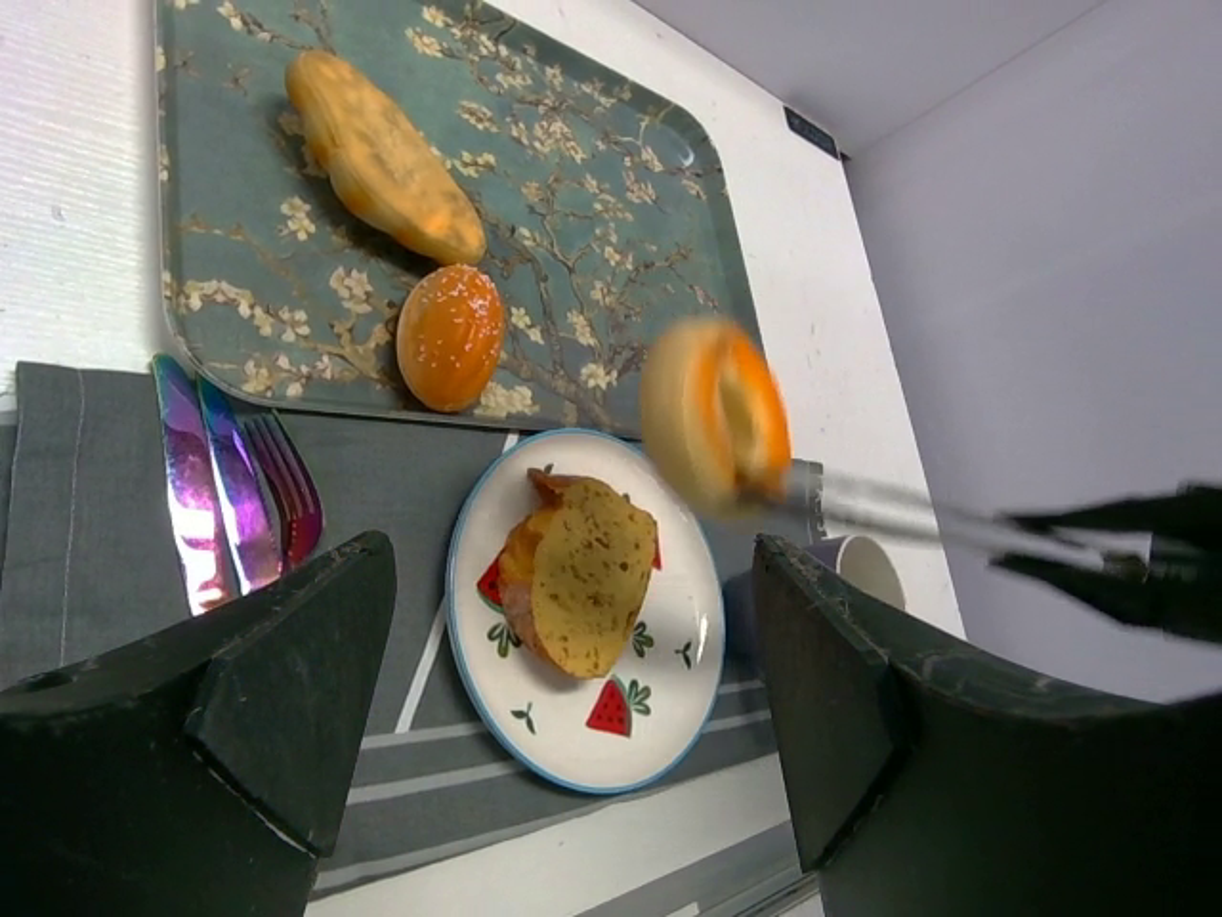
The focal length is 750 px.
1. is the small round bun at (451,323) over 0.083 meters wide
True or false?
False
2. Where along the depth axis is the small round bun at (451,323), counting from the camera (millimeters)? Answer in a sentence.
In this image, the depth of the small round bun at (451,323) is roughly 379 millimeters.
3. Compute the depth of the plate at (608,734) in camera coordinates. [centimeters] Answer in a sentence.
The camera sees the plate at (608,734) at a depth of 42.0 centimeters.
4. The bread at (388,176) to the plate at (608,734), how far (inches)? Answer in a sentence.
The Euclidean distance from the bread at (388,176) to the plate at (608,734) measures 12.6 inches.
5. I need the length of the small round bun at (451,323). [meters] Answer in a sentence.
Tip to tip, the small round bun at (451,323) measures about 0.079 meters.
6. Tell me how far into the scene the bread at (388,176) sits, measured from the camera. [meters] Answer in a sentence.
From the viewpoint of this photo, the bread at (388,176) is 0.381 meters away.
